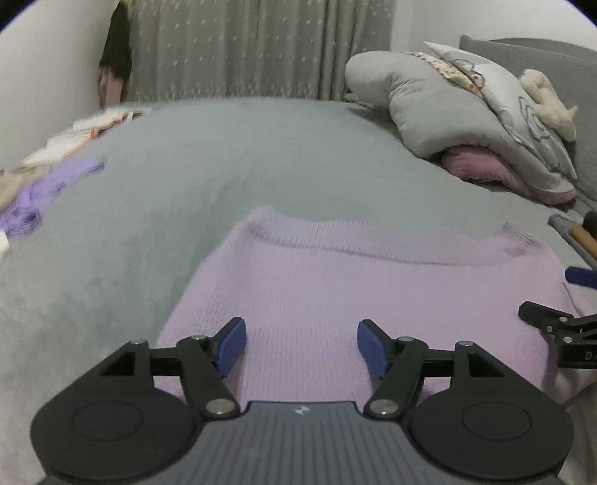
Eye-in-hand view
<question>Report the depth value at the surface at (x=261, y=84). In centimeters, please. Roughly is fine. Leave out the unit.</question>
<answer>196</answer>
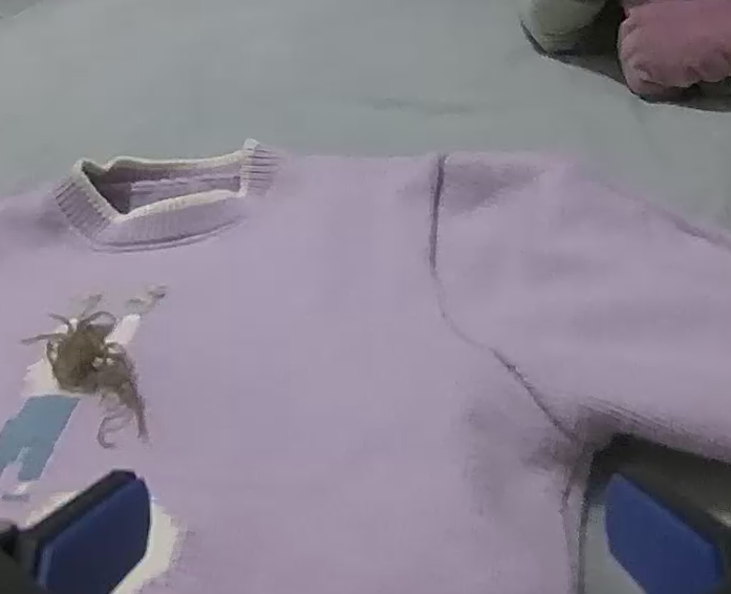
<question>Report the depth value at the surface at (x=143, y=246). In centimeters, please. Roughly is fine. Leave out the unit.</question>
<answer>42</answer>
